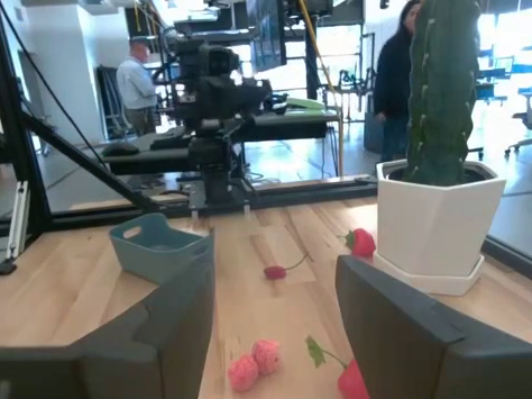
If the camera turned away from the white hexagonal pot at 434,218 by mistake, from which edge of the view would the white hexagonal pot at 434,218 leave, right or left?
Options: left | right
right
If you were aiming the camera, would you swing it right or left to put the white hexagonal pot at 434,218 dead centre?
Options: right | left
right
